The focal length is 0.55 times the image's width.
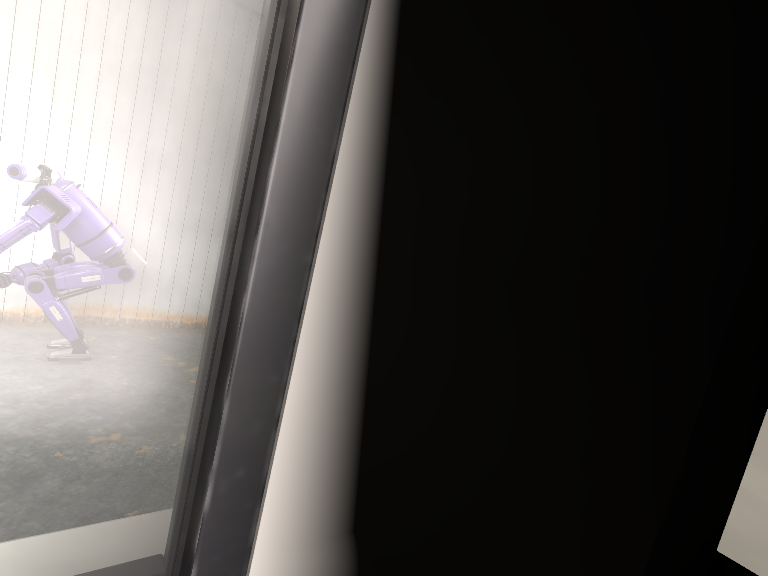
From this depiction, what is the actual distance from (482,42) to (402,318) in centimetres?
25.8

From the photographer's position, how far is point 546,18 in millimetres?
428

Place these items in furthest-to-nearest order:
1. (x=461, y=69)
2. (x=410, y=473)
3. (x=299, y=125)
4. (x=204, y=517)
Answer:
(x=410, y=473) > (x=461, y=69) > (x=204, y=517) > (x=299, y=125)

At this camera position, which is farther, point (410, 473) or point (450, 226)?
point (410, 473)

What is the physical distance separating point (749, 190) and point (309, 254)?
101.7 centimetres

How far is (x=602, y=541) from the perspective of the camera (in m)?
0.885

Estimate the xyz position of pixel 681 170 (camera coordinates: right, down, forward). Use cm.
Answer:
(47.4, -18.7, 69.1)

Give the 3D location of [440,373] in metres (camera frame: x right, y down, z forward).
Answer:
(0.060, 0.091, 0.461)

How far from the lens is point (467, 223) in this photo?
1.413 ft

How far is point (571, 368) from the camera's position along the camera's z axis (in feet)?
2.069

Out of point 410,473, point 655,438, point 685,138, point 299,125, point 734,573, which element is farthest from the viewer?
point 734,573

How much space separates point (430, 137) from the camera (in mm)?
378

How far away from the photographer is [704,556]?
175.2 centimetres

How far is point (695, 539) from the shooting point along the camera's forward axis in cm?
157.5

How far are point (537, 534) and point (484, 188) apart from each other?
1.897 ft

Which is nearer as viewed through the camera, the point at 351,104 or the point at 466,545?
the point at 351,104

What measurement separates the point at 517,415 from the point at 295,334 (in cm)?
36.1

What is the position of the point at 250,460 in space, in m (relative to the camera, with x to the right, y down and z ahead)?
(-0.107, 0.138, 0.348)

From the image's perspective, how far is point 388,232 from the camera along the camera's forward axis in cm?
37.5

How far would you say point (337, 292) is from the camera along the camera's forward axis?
0.359 m

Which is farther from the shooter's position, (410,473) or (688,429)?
(688,429)

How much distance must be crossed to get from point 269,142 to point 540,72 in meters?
0.299

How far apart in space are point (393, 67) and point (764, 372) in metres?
1.935
